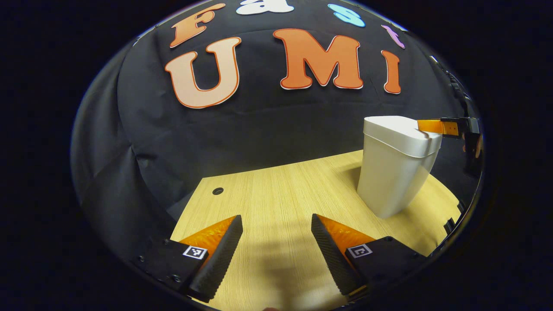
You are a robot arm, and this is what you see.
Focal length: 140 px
Question: How far into the scene is the point at column 273, row 211, counting from the camera?
Answer: 0.379 m

Question: Locate the desk and estimate the distance from the camera (metres).
Answer: column 277, row 203, 0.413 m

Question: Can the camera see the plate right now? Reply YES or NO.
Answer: NO

Question: How much distance separates the camera from the point at column 236, row 70?
Answer: 0.353 m

